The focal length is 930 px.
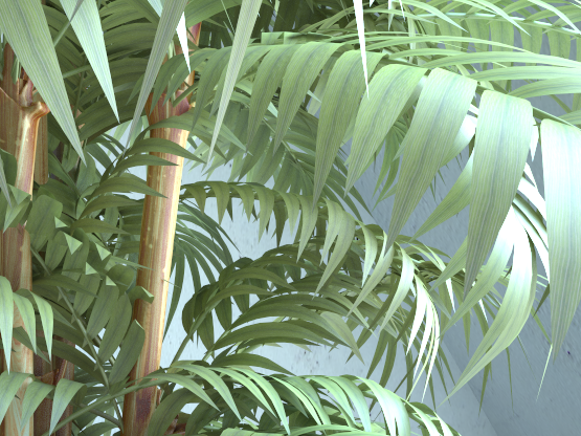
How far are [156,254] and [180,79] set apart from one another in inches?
8.7

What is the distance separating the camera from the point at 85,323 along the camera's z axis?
660 mm

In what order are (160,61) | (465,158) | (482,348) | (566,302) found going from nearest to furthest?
(160,61) → (566,302) → (482,348) → (465,158)

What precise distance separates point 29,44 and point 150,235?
0.39 metres

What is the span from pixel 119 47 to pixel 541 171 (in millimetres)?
1098

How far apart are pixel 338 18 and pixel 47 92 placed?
1.47ft

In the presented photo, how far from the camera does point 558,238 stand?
0.89ft

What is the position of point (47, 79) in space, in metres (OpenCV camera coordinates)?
(-0.07, -0.04, 0.26)

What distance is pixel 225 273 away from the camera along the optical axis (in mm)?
774

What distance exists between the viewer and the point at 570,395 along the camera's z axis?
1977 mm

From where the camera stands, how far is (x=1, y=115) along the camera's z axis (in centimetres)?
57

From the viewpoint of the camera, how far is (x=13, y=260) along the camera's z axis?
589 mm

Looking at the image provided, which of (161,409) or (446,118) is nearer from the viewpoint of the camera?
(446,118)

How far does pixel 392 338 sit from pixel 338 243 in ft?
0.95

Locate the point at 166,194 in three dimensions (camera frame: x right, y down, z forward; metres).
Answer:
(-0.09, -0.02, 0.64)

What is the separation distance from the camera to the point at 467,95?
13.1 inches

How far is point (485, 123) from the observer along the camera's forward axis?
0.31 metres

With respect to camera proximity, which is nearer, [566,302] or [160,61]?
[160,61]

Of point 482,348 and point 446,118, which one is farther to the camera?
point 482,348

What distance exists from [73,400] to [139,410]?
49 mm

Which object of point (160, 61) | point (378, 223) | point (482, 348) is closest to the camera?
point (160, 61)

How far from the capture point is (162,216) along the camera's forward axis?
642 mm

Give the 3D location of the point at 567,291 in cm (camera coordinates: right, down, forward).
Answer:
(7, 2, 26)
